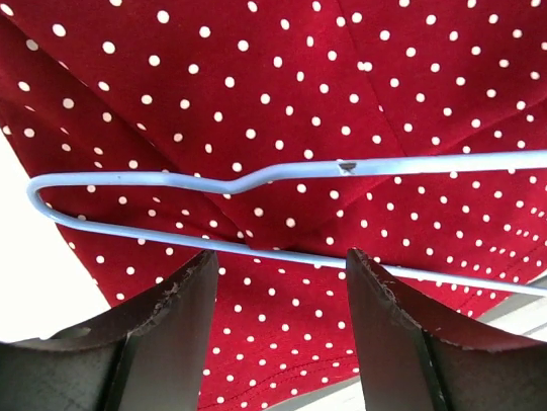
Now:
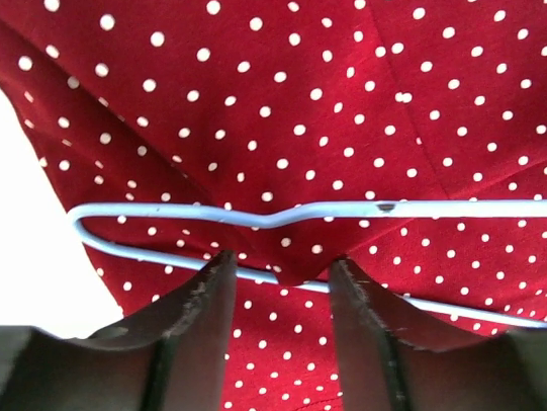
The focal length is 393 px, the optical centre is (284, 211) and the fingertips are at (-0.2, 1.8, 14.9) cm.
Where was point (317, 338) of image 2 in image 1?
[291, 300]
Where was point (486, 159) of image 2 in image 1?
[443, 123]
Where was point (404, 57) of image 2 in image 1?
[364, 26]
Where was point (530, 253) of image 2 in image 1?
[484, 213]
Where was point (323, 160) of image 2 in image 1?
[290, 130]
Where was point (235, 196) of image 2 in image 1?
[204, 166]
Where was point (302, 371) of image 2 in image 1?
[277, 334]
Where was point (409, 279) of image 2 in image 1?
[378, 243]
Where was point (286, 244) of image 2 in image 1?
[259, 214]
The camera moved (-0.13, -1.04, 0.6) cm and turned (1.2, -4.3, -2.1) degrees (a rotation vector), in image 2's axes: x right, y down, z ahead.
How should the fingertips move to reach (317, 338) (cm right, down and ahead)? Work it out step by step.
Same point in image 1: (291, 300)
Lens distortion: small
Corrected for the turn = (291, 300) rotated by (-1.2, 4.3, 2.1) degrees = (317, 310)
Shift in y = 310 - 338 = -28 px
Pixels from centre = 310 - 211 = 99 px
Depth = (focal length * move down - pixels from centre * move ahead) / shift = (393 * (-1.04) - 99 * 0.6) / (-28) = (-408.72 - 59.4) / (-28) = -468.12 / (-28) = 16.7 cm
Right of the camera = (x - centre x) * depth / focal length = (317 - 284) * 16.7 / 393 = 1.4 cm
Down from the camera = (y - centre y) * depth / focal length = (338 - 211) * 16.7 / 393 = 5.4 cm
Offset = (right, down, depth) - fingertips = (1.4, 5.4, 16.7) - (-0.2, 1.8, 14.9) = (1.6, 3.6, 1.8) cm
Between the fingers? no
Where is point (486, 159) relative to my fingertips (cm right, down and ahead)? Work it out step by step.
Same point in image 1: (443, 123)
Lens distortion: small
Corrected for the turn = (443, 123) rotated by (-1.2, 4.3, 2.1) degrees = (481, 135)
Shift in y = 135 - 159 = -24 px
Pixels from centre = 135 - 211 = -76 px
Depth = (focal length * move down - pixels from centre * move ahead) / shift = (393 * (-1.04) - (-76) * 0.6) / (-24) = (-408.72 - (-45.6)) / (-24) = -363.12 / (-24) = 15.1 cm
Right of the camera = (x - centre x) * depth / focal length = (486 - 284) * 15.1 / 393 = 7.8 cm
Down from the camera = (y - centre y) * depth / focal length = (159 - 211) * 15.1 / 393 = -2.0 cm
Offset = (right, down, depth) - fingertips = (7.8, -2.0, 15.1) - (-0.2, 1.8, 14.9) = (8.0, -3.8, 0.2) cm
Between the fingers? no
